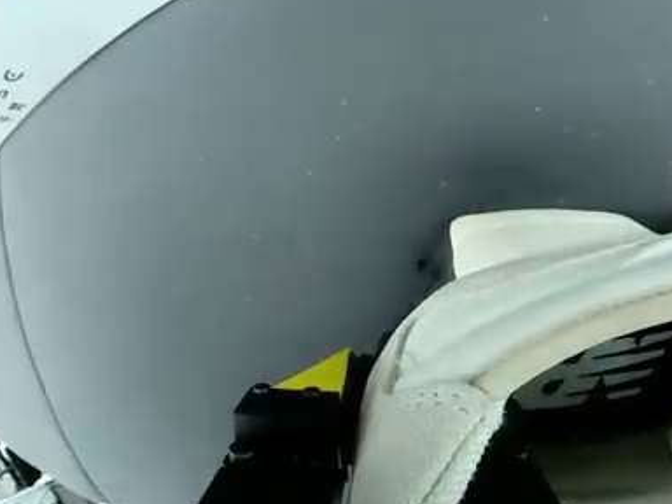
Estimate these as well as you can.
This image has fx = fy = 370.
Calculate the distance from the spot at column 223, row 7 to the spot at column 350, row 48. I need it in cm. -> About 7.4 cm
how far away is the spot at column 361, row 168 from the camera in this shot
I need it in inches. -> About 5.6 in
